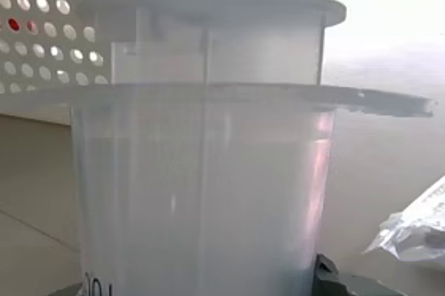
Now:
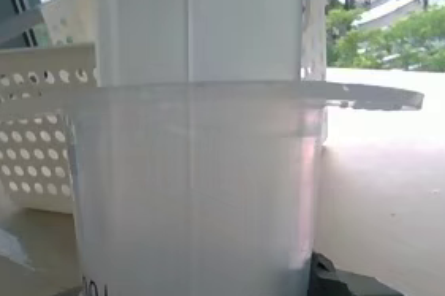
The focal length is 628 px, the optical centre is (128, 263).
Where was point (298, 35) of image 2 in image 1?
moved
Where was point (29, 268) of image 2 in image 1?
out of view
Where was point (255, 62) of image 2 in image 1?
moved
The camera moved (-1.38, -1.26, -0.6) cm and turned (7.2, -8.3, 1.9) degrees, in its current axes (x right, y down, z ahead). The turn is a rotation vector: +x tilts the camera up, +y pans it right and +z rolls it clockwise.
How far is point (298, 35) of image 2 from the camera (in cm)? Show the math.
In image 1: it moved, so can't triangulate
Depth by eye ≈ 8.0 cm
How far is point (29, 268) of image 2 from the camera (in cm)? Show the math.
In image 1: out of view, so can't triangulate
Depth by eye ≈ 41.2 cm
